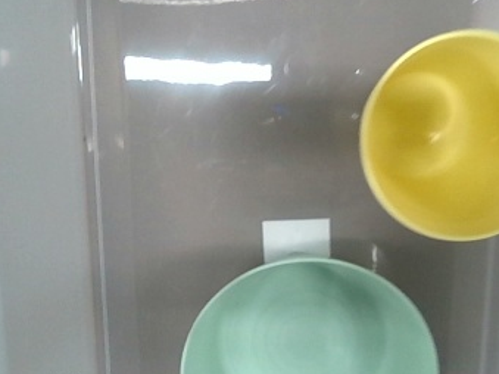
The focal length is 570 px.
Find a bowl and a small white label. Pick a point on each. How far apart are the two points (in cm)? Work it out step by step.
Bowl: pixel (308, 355), depth: about 31.5 cm
Small white label: pixel (286, 237), depth: about 30.5 cm
Gap in the image plane: about 6.7 cm
Depth gap = 31.5 - 30.5 = 1.0 cm
Straight-line distance = sqrt(gap in the image plane^2 + depth gap^2) = sqrt(6.7^2 + 1.0^2) = 6.8 cm
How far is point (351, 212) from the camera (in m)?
0.302
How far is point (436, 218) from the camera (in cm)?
23.6
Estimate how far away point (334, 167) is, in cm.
29.8
